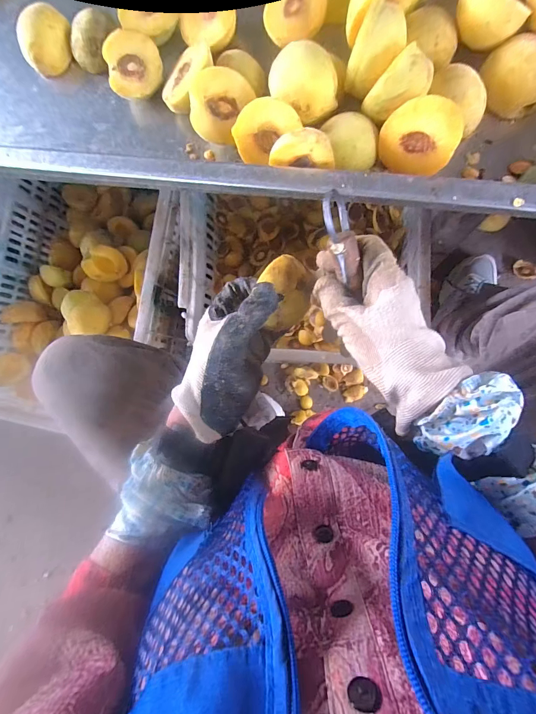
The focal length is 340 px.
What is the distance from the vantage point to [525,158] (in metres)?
0.332

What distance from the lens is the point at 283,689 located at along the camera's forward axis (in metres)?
0.139

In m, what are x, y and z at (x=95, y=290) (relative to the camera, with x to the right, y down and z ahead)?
(-0.316, -0.121, 0.617)

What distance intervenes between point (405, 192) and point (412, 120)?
7.4 cm

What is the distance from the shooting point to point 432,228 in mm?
462

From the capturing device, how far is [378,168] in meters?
0.351

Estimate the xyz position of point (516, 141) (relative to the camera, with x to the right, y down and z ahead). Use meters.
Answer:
(0.247, -0.215, 0.335)

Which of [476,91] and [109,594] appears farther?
[476,91]

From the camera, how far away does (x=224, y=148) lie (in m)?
0.392

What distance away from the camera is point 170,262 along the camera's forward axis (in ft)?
1.961

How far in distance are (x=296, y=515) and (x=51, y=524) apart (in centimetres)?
96.8

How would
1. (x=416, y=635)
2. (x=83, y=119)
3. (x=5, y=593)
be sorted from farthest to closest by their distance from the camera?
(x=5, y=593), (x=83, y=119), (x=416, y=635)

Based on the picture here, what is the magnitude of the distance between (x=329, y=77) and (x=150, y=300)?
1.229 feet

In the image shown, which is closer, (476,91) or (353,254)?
(353,254)

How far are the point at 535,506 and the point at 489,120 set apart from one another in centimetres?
35.9

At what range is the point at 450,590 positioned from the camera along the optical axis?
0.467 feet

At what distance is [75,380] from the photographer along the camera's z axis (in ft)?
1.191

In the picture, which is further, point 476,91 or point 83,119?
point 83,119

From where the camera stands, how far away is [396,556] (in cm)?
14.4

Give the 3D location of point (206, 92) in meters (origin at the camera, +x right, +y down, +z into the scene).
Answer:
(-0.063, -0.272, 0.347)

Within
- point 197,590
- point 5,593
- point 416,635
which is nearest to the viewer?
point 416,635

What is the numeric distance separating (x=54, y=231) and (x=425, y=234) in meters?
0.754

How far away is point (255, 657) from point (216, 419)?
16.9 centimetres
